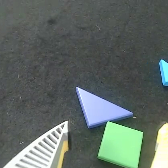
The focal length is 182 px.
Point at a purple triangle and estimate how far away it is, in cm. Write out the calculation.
Location: (101, 108)
Edge pixels: (92, 127), (105, 100)
Apparent span = sqrt((105 - 92)^2 + (127 - 100)^2) = 30 px
Physical span: about 3.1 cm
Distance = focal length * physical span / apparent span = 182 * 3.1 / 30 = 18.8 cm
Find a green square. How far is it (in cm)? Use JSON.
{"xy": [120, 145], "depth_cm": 16.2}
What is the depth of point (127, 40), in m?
0.244
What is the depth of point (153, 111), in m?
0.191
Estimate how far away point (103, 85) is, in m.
0.207
